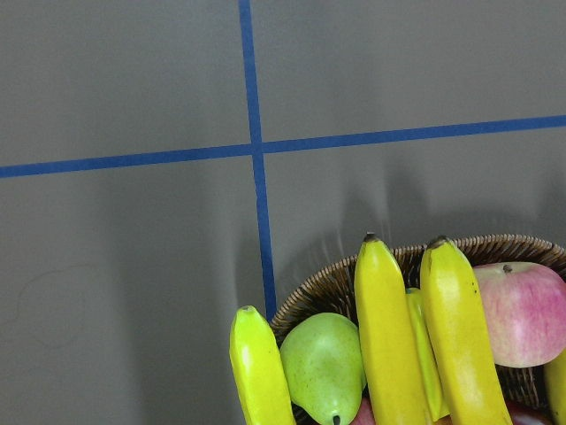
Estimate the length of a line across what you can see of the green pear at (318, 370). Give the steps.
True size: about 5.7 cm
Opposite edges: (285, 376), (362, 364)
Size in pixels = sqrt((362 - 285)^2 + (376 - 364)^2) = 78 px
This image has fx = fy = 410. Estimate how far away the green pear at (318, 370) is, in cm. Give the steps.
Distance = focal length * true size / size in pixels = 410 * 5.7 / 78 = 30.0 cm
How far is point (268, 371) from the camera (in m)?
0.285
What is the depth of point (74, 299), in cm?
36.9
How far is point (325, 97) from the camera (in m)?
0.366
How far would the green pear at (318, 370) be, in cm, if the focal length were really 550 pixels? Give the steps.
Distance = focal length * true size / size in pixels = 550 * 5.7 / 78 = 40.2 cm
